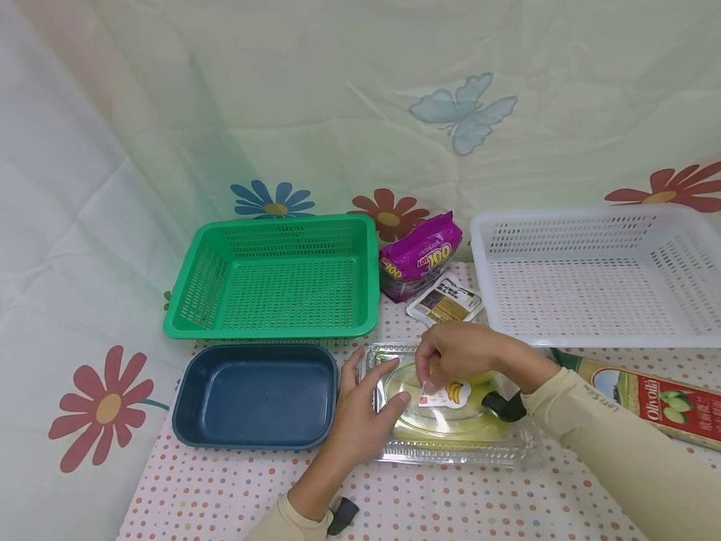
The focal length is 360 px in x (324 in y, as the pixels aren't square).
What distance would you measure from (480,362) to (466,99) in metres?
0.335

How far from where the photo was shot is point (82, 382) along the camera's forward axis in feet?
1.432

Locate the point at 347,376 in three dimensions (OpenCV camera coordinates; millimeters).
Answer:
(-18, 164, 495)

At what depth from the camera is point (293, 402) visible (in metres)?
0.569

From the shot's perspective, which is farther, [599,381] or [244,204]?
[244,204]

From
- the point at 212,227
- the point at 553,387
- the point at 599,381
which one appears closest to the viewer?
the point at 553,387

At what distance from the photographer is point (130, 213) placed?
0.503 m

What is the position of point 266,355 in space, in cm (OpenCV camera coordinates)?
(-16.2, 16.2, 60.7)

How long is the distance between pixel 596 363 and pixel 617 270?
0.211m

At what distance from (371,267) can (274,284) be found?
237 mm

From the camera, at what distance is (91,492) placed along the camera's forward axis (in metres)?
0.451

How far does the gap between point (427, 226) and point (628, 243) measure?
0.381 metres

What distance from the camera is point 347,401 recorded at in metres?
0.457

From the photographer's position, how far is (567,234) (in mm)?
656

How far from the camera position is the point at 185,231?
0.655 m

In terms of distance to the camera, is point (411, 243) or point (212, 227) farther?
point (212, 227)

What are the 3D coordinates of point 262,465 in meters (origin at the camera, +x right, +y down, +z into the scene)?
(-0.147, 0.325, 0.526)

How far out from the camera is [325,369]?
1.944 ft

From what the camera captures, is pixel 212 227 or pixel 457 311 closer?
pixel 457 311

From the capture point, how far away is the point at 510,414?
0.418 m

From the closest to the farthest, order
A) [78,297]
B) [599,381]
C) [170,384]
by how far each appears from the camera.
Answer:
[78,297] < [599,381] < [170,384]

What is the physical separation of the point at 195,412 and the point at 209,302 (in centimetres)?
22.6

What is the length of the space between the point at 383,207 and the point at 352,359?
11.66 inches
